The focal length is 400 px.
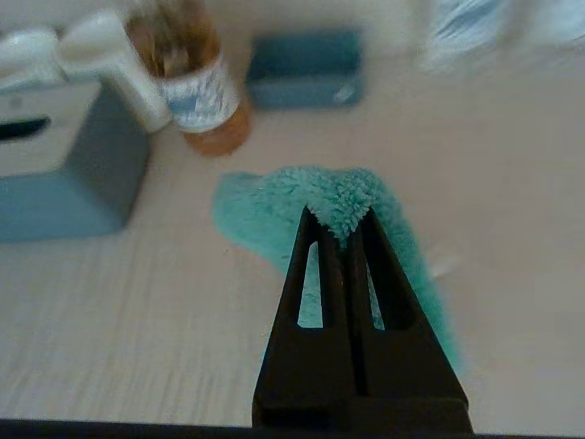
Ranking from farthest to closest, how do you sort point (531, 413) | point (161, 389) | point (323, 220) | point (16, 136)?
point (16, 136), point (161, 389), point (531, 413), point (323, 220)

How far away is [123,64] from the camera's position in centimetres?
36.0

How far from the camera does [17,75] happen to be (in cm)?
38.1

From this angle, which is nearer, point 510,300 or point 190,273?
point 510,300

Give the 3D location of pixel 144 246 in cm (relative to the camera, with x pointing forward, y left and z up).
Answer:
(35.0, 13.0, -2.3)

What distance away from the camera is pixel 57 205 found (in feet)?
1.04

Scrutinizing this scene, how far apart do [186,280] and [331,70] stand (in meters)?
0.25

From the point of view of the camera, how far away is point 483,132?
1.150ft

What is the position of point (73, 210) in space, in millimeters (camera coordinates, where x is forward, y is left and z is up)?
(322, 177, 7)

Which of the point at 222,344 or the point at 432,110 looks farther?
the point at 432,110

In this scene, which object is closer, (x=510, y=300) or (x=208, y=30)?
(x=510, y=300)

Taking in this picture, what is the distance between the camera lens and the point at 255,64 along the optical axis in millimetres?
410

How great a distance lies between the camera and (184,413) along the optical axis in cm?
26.1

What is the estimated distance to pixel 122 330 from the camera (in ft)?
1.00

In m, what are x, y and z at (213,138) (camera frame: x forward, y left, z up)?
(0.369, 0.073, 0.075)

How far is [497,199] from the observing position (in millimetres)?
308

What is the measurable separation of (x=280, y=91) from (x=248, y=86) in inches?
1.30

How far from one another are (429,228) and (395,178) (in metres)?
0.06

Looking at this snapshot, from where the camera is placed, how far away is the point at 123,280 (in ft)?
1.09

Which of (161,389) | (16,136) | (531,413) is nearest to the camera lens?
(531,413)

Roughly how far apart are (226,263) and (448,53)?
10.83 inches

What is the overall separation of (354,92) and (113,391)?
12.80 inches

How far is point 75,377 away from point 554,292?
34.3cm
